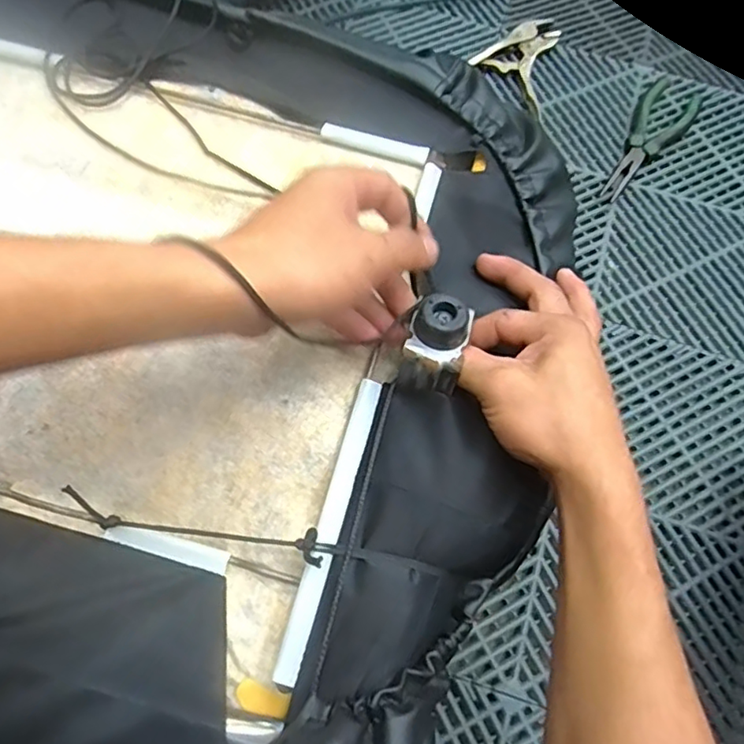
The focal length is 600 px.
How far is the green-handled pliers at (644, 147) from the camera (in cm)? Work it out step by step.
Edges: (667, 77), (600, 197)
Actual span across the line of sight ≈ 16.9 cm
Span in the image = √((667 - 600)² + (197 - 77)²) = 137 px
Depth = focal length · actual span / span in the image = 600 · 16.9 / 137 = 74.0 cm
